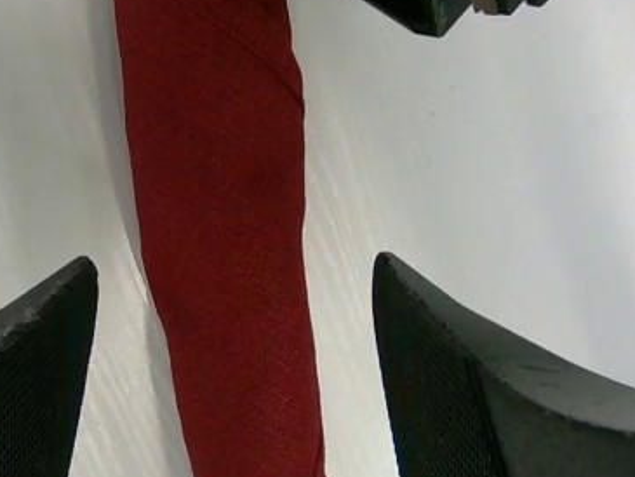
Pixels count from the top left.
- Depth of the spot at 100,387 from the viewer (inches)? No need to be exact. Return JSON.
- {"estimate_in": 9}
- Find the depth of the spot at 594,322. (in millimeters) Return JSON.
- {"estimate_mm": 337}
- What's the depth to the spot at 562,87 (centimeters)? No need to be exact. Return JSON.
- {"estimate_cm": 30}
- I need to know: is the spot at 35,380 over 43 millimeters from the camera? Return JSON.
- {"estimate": true}
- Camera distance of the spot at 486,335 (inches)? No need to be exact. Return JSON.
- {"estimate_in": 4}
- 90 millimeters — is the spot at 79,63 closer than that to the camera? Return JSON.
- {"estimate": false}
